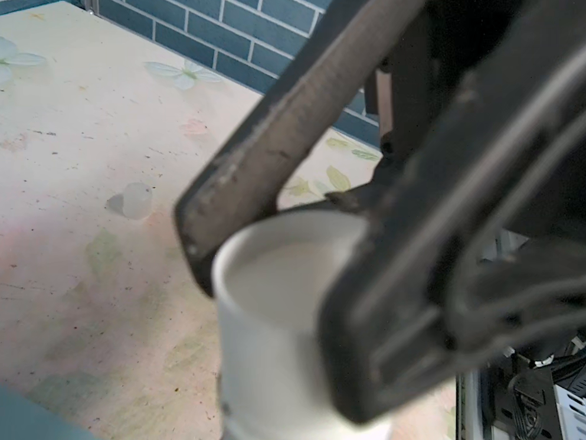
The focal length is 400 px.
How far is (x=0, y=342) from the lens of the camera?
28.5 cm

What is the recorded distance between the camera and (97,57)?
569 millimetres

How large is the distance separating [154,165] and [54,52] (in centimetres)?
25.3

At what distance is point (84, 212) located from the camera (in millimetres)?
379

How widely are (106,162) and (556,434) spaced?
49.9 cm

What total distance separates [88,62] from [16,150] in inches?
7.87

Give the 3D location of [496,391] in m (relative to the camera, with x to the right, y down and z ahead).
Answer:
(0.185, 0.146, 0.363)

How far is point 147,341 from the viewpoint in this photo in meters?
0.314

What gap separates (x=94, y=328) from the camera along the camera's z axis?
0.310m

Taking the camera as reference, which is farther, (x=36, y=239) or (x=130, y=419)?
(x=36, y=239)

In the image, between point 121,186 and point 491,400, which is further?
point 121,186

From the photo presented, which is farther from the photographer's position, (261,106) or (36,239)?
(36,239)

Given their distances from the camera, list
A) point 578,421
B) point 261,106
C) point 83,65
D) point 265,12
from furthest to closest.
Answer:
point 265,12 > point 83,65 > point 578,421 > point 261,106

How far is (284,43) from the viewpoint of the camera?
2.103 ft

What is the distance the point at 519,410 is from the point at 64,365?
1.236 ft

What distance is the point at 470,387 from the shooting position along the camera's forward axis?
1.217 ft

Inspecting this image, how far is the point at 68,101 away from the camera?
48.4 centimetres

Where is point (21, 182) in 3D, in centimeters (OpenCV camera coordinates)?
(-25.9, -3.4, 38.2)

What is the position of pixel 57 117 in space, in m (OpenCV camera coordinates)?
(-0.271, -0.111, 0.458)

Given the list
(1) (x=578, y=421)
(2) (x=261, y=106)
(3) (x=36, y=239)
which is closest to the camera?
(2) (x=261, y=106)

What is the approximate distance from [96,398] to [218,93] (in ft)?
1.423

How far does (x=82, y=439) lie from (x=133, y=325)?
8.1 cm

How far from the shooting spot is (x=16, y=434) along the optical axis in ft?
0.818
